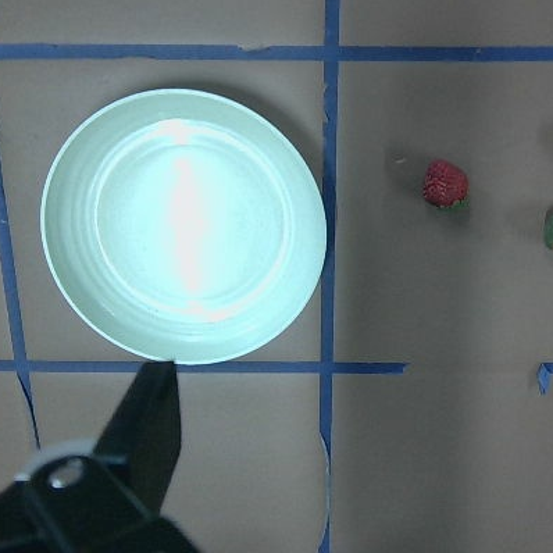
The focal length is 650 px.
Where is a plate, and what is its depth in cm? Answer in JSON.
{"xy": [184, 224], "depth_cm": 46.6}
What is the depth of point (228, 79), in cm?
44.3
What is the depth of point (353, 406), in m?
0.52
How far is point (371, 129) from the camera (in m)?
0.45
